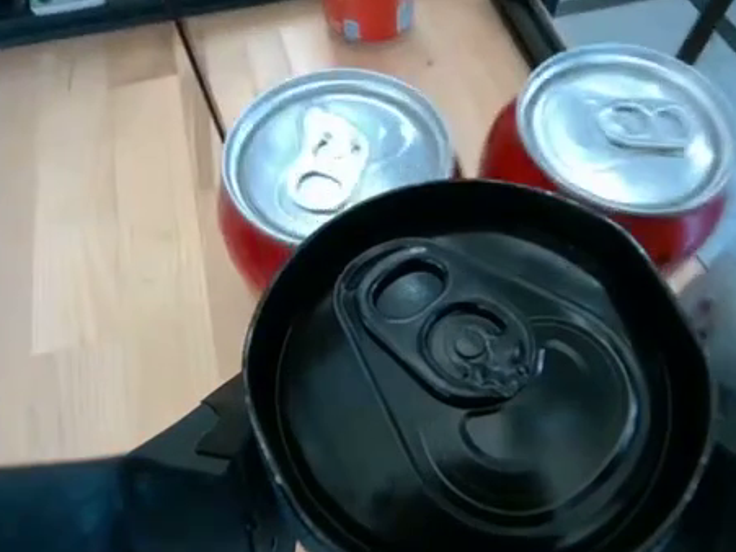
> Along the viewing direction, how far away is the point at (214, 518)? Round it.
6 centimeters
> Along the viewing direction, how far away is the point at (350, 298)? Round it.
8 centimeters
> Along the viewing direction, how far away is the point at (152, 430)? Round it.
26 centimeters
> Along the viewing direction, how far away is the point at (353, 329)? Round it.
8 centimeters
> Along the viewing direction, how far away is the point at (562, 314)? Round it.
7 centimeters
